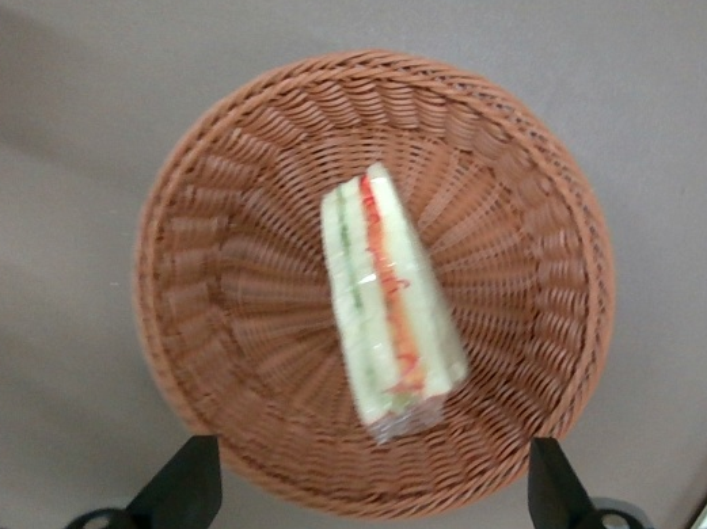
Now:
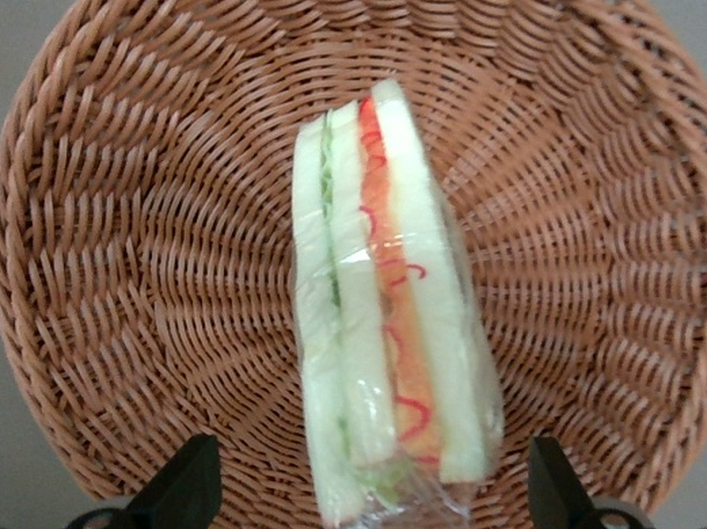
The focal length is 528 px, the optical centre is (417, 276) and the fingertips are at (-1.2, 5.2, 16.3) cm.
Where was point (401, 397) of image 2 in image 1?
[400, 354]
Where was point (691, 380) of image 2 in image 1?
[585, 336]
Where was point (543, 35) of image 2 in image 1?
[470, 127]
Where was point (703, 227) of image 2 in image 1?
[580, 239]
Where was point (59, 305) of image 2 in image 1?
[175, 325]
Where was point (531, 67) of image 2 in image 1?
[467, 143]
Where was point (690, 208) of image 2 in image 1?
[571, 227]
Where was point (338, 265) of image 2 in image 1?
[357, 284]
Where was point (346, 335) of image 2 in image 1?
[367, 324]
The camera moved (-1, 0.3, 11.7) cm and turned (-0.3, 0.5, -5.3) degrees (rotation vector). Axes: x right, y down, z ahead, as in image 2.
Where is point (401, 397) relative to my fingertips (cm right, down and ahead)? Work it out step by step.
In image 1: (400, 354)
Lens distortion: small
Without the rotation = (400, 354) rotated by (0.3, -0.5, 5.3) degrees = (388, 349)
Parallax in y = 349 - 397 = -48 px
Pixels from centre = 349 - 276 = 73 px
Depth = (focal length * move down - pixels from centre * move ahead) / parallax = (528 * 0.3 - 73 * 11.7) / (-48) = (158.4 - 854.1) / (-48) = -695.7 / (-48) = 14.5 cm
Right of the camera = (x - centre x) * depth / focal length = (401 - 417) * 14.5 / 528 = -0.4 cm
Down from the camera = (y - centre y) * depth / focal length = (397 - 276) * 14.5 / 528 = 3.3 cm
From the fingertips = (right, down, depth) - fingertips = (-0.4, 3.3, 14.5) - (-1.2, 5.2, 16.3) = (0.8, -1.9, -1.8) cm
Is that point where the fingertips would close? no
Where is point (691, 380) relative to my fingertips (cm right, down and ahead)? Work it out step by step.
In image 1: (585, 336)
Lens distortion: small
Without the rotation = (585, 336) rotated by (0.3, -0.5, 5.3) degrees = (574, 348)
Parallax in x = 574 - 691 = -117 px
Pixels from centre = 574 - 417 = 157 px
Depth = (focal length * move right - pixels from centre * move ahead) / parallax = (528 * (-1) - 157 * 11.7) / (-117) = (-528 - 1836.9) / (-117) = -2364.9 / (-117) = 20.2 cm
Right of the camera = (x - centre x) * depth / focal length = (691 - 417) * 20.2 / 528 = 10.5 cm
Down from the camera = (y - centre y) * depth / focal length = (380 - 276) * 20.2 / 528 = 4.0 cm
From the fingertips = (right, down, depth) - fingertips = (10.5, 4.0, 20.2) - (-1.2, 5.2, 16.3) = (11.7, -1.2, 3.9) cm
Is that point where the fingertips would close? no
